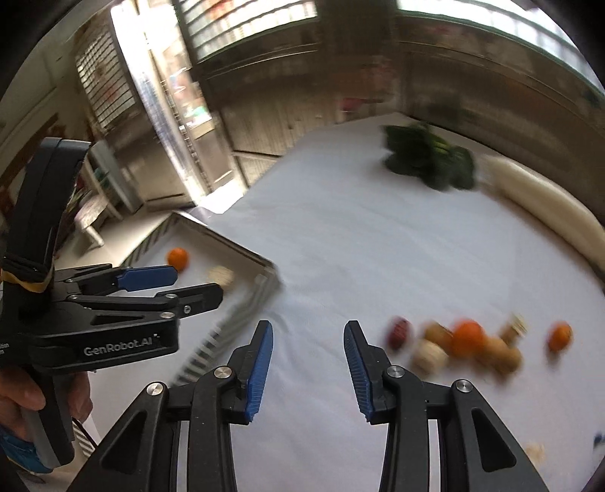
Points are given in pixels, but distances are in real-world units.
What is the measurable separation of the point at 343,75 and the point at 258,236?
0.50 metres

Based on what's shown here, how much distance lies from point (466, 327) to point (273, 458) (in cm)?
18.8

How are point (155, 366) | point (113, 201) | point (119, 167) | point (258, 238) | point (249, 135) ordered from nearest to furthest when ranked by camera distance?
point (155, 366), point (258, 238), point (249, 135), point (119, 167), point (113, 201)

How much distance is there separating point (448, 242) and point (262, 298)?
21.7cm

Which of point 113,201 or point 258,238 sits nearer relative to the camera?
point 258,238

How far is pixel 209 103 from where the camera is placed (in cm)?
82.3

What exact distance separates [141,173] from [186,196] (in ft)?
1.93

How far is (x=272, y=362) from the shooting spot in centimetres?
19.6

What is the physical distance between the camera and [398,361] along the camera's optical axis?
17.4 centimetres

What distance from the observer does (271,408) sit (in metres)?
0.17

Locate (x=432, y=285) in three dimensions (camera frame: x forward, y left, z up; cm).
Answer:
(20.9, -12.8, -1.7)

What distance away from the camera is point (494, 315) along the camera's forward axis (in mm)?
172

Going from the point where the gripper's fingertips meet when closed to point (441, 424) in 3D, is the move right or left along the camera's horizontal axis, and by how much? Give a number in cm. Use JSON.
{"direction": "right", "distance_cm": 4.8}

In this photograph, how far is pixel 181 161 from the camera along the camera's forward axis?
1.55 meters

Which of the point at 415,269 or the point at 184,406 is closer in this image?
the point at 184,406

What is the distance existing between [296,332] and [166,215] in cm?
219.7

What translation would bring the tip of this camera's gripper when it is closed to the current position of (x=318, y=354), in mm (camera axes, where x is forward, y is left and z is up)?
(63, -12, -38)

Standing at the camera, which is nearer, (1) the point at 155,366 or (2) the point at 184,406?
(2) the point at 184,406

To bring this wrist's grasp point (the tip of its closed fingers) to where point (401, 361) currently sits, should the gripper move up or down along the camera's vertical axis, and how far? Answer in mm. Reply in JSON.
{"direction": "down", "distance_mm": 42}

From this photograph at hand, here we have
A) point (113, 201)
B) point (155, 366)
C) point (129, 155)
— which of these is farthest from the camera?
point (113, 201)

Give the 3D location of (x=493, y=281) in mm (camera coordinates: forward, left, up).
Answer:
(193, -207, -14)

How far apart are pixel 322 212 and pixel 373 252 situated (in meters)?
0.09

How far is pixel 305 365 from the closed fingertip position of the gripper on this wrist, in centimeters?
7.6

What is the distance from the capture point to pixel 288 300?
0.757ft

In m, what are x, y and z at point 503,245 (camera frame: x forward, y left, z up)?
(0.213, -0.251, 0.030)

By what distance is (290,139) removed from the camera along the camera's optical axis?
75.9cm

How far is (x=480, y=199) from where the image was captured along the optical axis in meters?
0.26
